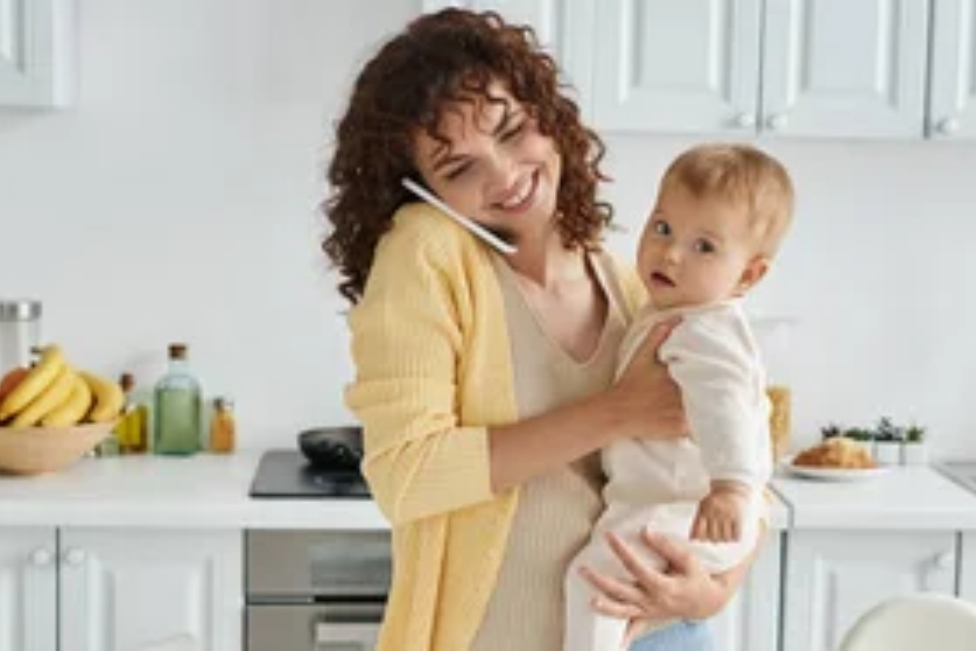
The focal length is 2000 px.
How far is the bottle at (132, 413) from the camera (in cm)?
342.0
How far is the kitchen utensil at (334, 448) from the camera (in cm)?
321.3
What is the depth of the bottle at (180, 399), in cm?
338.9
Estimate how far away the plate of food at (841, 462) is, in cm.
331.8
